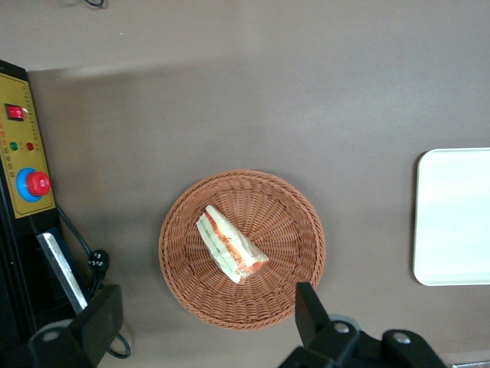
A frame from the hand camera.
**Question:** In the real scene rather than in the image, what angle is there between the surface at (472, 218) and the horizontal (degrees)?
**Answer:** 1

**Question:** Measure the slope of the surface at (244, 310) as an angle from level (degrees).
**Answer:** 53

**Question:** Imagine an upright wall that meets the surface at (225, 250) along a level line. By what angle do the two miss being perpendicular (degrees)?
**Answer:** 46

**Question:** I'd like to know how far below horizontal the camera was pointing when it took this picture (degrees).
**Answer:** 83

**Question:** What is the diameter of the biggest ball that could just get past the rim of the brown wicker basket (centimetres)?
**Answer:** 27

